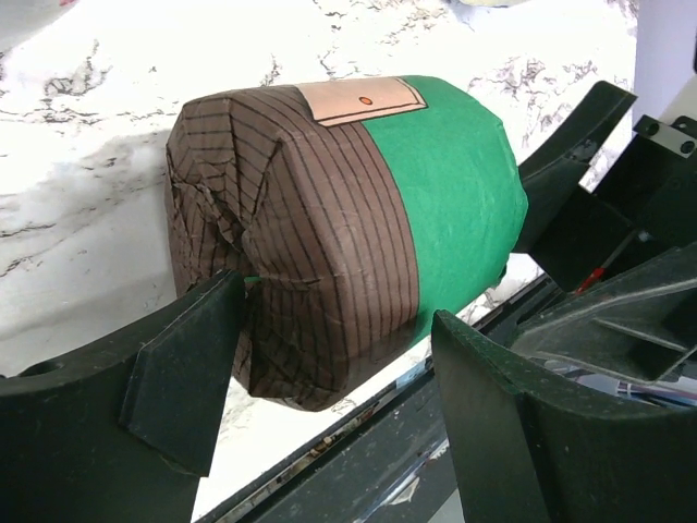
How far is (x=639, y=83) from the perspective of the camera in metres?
0.609

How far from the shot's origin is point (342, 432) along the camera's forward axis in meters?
0.281

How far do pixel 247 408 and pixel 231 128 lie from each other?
0.154 meters

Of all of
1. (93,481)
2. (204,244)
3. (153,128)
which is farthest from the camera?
(153,128)

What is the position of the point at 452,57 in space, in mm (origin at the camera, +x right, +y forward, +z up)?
(73, 305, 151)

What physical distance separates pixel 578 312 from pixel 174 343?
14.4 centimetres

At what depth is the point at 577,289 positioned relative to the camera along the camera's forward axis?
23.3cm

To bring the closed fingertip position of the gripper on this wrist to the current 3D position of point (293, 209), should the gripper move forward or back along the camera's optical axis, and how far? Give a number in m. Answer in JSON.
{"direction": "back", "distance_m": 0.037}

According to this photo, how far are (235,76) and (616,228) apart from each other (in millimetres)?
202

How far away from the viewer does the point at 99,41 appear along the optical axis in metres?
0.158

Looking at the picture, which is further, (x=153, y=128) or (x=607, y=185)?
(x=607, y=185)

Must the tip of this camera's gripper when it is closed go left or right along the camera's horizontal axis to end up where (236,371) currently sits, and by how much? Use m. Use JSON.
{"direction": "left", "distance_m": 0.035}

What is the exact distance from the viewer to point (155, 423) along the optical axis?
80 mm

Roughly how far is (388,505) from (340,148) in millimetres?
292

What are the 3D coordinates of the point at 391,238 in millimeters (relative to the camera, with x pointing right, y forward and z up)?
(11, 121, 8)

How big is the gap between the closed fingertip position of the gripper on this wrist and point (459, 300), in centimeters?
4.7

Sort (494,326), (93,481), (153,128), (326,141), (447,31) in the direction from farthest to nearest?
(494,326) > (447,31) > (153,128) > (326,141) > (93,481)

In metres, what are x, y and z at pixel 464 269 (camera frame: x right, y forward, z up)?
(0.040, 0.151, -0.001)

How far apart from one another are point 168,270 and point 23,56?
0.296 feet

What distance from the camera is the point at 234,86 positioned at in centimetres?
19.6

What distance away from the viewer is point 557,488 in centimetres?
6.3

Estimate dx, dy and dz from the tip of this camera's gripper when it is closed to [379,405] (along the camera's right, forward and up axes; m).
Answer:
(0.027, 0.157, -0.081)

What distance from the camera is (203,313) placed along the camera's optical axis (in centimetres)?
11.3

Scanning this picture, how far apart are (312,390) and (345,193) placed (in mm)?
59

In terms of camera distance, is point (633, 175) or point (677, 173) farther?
point (633, 175)

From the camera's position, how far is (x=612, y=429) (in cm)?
4.7

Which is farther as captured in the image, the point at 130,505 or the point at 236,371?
the point at 236,371
